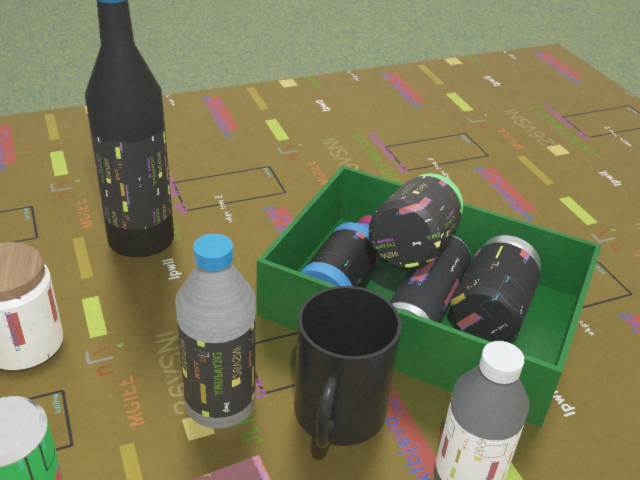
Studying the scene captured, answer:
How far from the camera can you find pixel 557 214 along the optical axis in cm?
95.4

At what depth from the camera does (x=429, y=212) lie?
0.715 meters

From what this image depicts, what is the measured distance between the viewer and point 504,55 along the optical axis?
4.354 feet

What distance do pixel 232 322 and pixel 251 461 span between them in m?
0.107

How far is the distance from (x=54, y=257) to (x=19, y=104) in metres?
2.341

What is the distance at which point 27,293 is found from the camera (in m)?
0.665

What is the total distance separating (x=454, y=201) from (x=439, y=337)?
158 mm

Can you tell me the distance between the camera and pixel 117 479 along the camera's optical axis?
0.623 meters

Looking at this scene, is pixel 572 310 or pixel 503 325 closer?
pixel 503 325

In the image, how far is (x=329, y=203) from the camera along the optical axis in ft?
2.837

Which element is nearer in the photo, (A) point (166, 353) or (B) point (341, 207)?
(A) point (166, 353)

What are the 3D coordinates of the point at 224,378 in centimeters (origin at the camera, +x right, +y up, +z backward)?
(-8.0, -11.6, -62.9)

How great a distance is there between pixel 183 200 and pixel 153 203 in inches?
4.97

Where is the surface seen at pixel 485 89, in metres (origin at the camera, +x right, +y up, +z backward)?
(0.269, 0.244, -1.219)

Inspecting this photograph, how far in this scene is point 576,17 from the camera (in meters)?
3.963

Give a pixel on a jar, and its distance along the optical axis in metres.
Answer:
(497, 289), 0.722 metres

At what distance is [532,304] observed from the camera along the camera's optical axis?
0.814 m

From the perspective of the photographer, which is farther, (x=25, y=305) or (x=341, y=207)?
(x=341, y=207)
